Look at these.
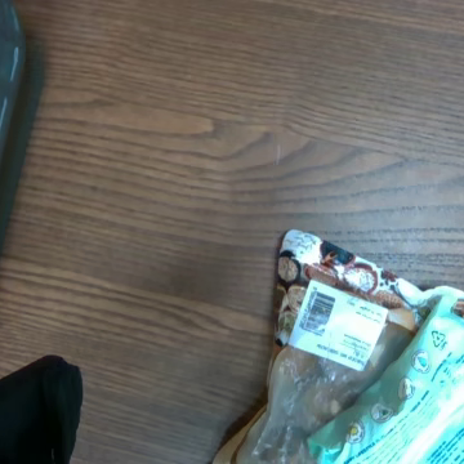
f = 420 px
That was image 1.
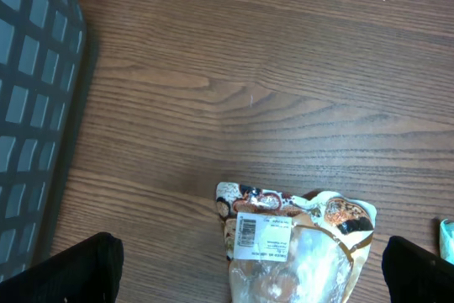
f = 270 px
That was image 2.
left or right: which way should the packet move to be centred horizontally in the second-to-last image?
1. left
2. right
1
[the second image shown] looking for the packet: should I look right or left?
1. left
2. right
2
